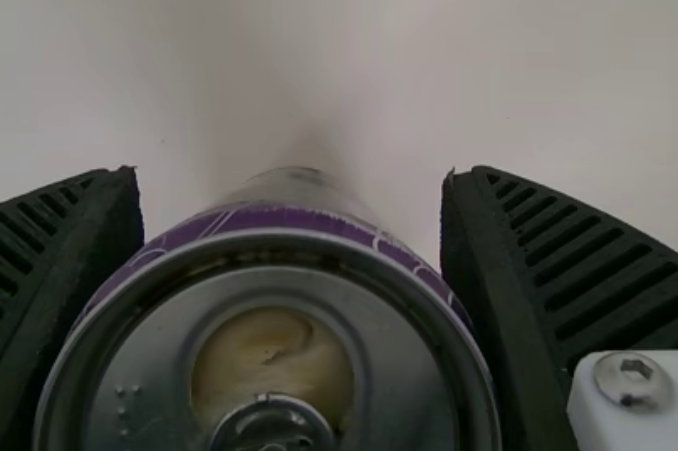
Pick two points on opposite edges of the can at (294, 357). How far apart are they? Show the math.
Actual size ≈ 5.0 cm
Edges: (59, 357), (480, 357)
Size in pixels = 480 − 59 = 421 px
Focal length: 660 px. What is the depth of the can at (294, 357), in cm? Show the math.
Distance = focal length × actual size ÷ size in pixels = 660 × 5.0 ÷ 421 = 7.8 cm
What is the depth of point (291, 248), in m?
0.082
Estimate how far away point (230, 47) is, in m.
0.239
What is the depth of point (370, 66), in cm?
24.6
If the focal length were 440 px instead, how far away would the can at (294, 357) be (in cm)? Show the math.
Distance = focal length × actual size ÷ size in pixels = 440 × 5.0 ÷ 421 = 5.2 cm
